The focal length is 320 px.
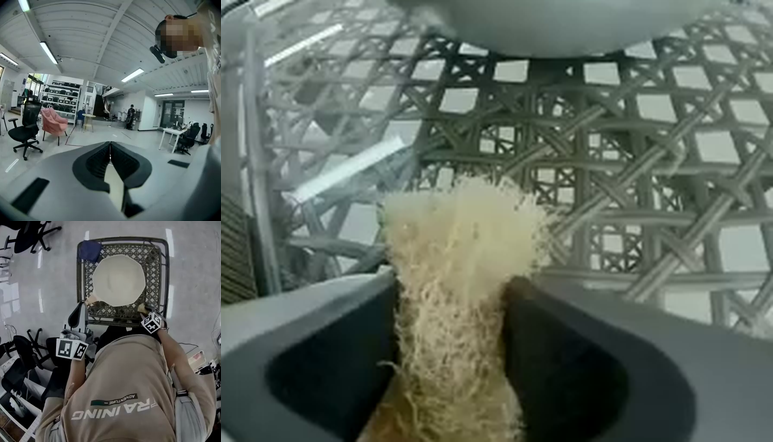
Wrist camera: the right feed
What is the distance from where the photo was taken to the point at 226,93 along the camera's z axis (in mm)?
221

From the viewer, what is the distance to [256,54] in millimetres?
248

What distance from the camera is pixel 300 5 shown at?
0.291m

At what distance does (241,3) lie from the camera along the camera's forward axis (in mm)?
276
